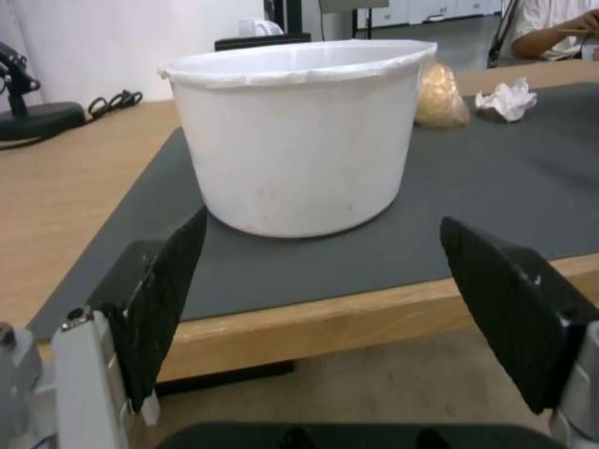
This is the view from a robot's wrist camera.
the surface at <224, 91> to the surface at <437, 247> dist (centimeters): 16.2
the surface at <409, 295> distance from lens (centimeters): 18.8
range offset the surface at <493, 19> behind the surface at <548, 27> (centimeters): 118.3
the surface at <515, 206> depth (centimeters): 24.8
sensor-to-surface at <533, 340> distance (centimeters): 8.0
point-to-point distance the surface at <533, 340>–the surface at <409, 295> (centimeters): 10.9
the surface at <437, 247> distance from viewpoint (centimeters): 21.4
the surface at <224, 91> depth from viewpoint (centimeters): 17.7
